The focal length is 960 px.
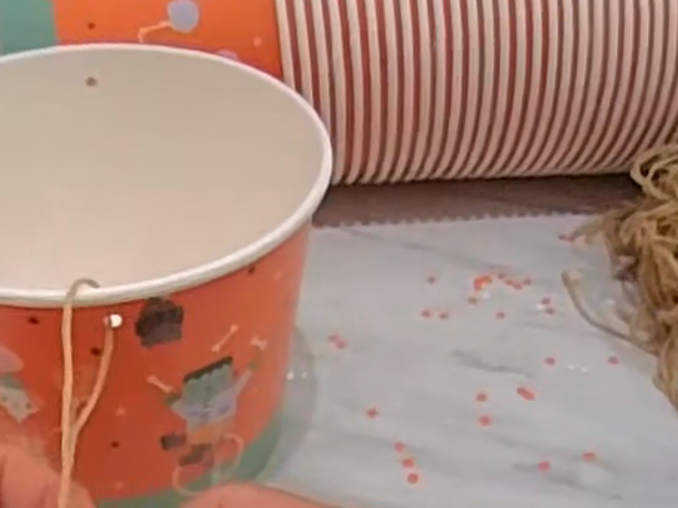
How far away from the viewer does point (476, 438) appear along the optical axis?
1.364 ft

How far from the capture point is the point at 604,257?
525mm

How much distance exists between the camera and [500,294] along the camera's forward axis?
0.496 metres

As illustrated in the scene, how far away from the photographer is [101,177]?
413 mm

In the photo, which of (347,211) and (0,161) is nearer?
(0,161)

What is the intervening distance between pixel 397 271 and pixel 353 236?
0.115 feet

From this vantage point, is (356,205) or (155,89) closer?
(155,89)

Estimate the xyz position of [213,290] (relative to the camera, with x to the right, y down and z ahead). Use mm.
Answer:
(-39, 11, 303)

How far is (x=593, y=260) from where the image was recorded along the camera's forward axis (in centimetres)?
52.3

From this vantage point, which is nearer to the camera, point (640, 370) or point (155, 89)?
point (155, 89)

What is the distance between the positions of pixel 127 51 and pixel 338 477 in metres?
0.197

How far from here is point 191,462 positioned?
352mm

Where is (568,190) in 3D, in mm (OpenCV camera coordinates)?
(139, -38, 577)

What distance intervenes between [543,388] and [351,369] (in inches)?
3.53

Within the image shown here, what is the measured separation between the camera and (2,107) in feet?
1.292

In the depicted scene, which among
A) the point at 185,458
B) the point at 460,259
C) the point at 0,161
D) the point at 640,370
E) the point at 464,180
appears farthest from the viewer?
the point at 464,180

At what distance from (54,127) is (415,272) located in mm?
201

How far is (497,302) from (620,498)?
0.128 m

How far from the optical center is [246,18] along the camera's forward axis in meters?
0.460

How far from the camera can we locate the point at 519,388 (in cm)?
44.2

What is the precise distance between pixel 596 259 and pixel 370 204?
0.429ft

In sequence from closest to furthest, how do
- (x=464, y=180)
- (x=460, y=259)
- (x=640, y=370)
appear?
(x=640, y=370)
(x=460, y=259)
(x=464, y=180)

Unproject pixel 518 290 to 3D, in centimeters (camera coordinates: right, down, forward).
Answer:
(9.4, 1.9, 50.2)
